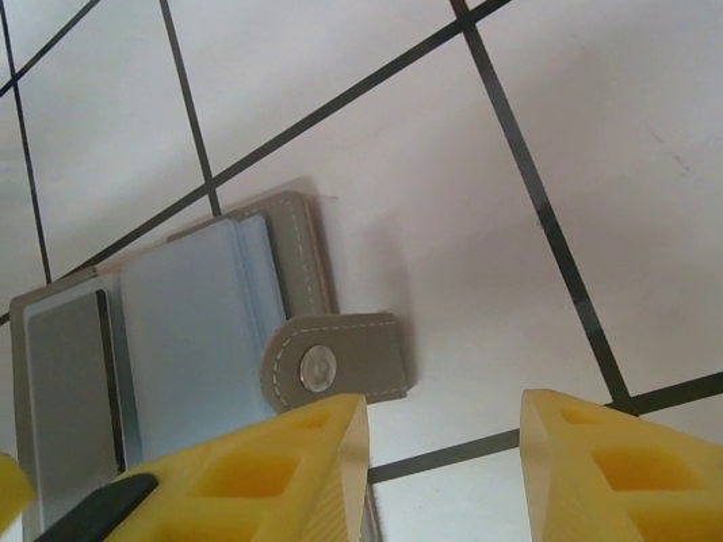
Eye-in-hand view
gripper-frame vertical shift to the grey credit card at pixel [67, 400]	Down: 67 mm
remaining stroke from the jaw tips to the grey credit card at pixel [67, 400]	71 mm
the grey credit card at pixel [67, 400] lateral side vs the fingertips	Left
